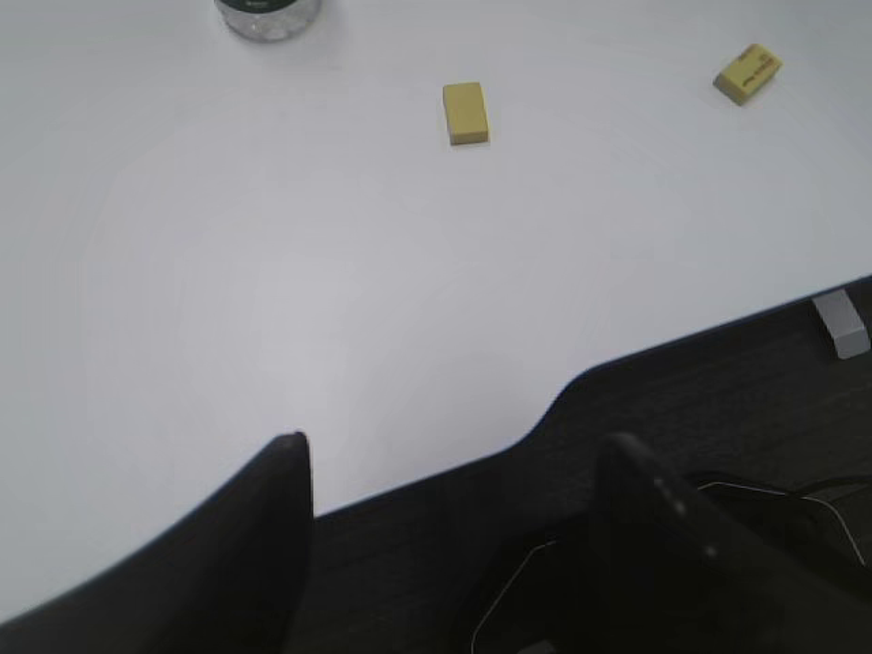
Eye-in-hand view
<question>In the end effector's frame, where vertically is the yellow eraser at (465, 98) compared with the gripper's line of pointing?</question>
<answer>Up by 4.5 cm</answer>
<question>gripper to the yellow eraser at (465, 98): go left or go right?</question>
<answer>Right</answer>
<question>gripper pushed 10 cm where it points... still short of the yellow eraser at (465, 98)?</question>
<answer>Yes</answer>
